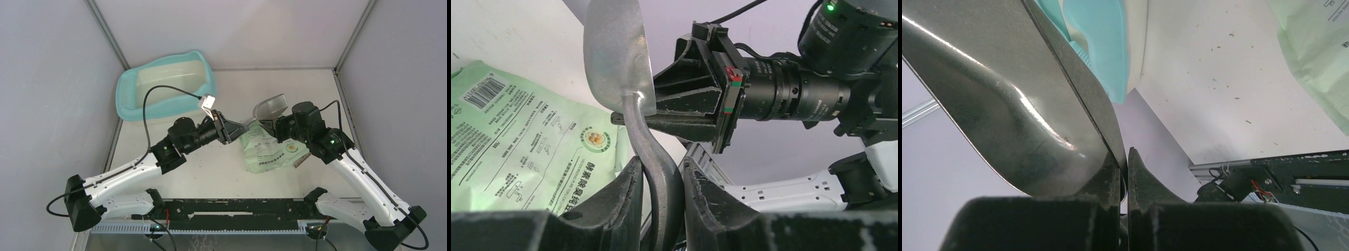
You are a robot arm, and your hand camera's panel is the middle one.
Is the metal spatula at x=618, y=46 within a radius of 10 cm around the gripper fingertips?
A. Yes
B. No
A

